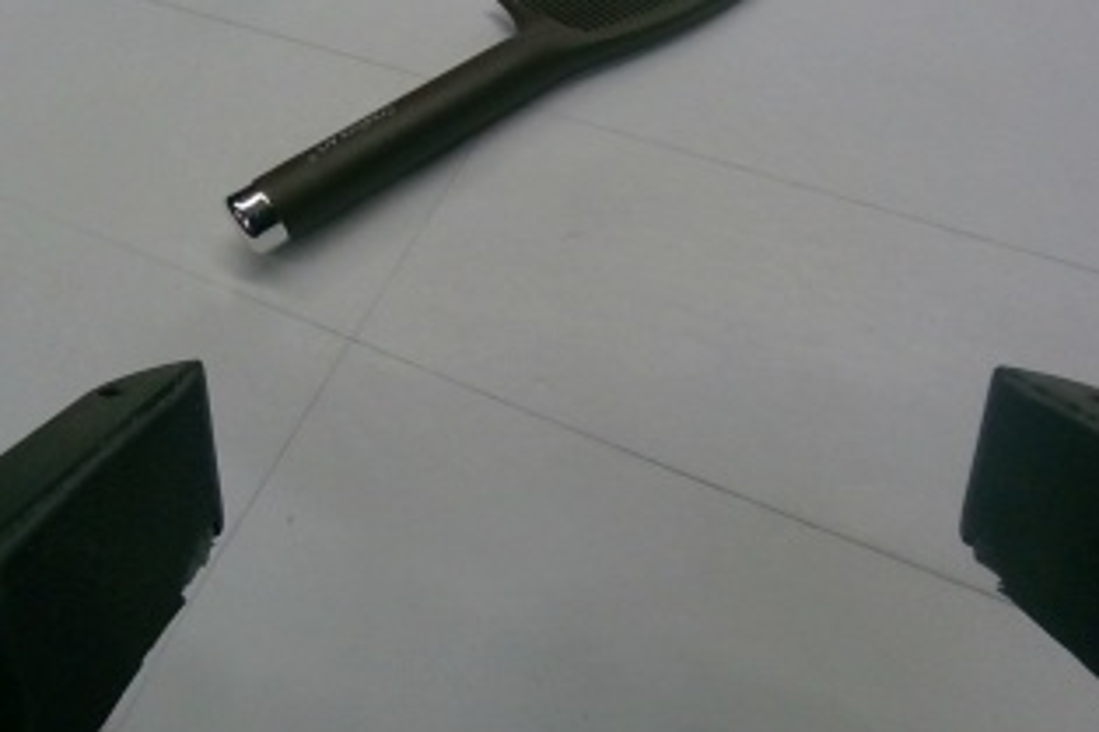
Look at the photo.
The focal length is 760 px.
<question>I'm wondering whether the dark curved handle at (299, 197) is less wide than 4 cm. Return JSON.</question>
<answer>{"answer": true}</answer>
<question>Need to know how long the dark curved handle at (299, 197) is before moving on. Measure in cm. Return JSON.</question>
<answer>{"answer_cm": 11.2}</answer>
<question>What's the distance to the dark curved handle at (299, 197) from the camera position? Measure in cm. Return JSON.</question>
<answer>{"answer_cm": 20.4}</answer>
